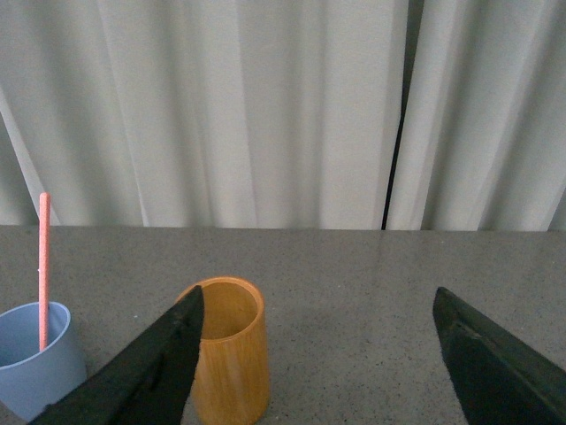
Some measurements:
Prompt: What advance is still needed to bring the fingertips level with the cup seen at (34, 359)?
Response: 0.114 metres.

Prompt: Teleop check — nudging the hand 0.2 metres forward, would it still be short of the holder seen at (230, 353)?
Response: No.

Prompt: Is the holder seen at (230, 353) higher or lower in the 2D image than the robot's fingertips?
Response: Lower.

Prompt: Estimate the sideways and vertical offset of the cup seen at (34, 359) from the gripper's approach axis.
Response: 0.214 metres left and 0.177 metres down.

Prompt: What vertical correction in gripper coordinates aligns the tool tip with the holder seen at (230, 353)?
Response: 0.163 metres down.

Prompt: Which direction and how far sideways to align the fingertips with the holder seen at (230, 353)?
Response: 0.050 metres left.

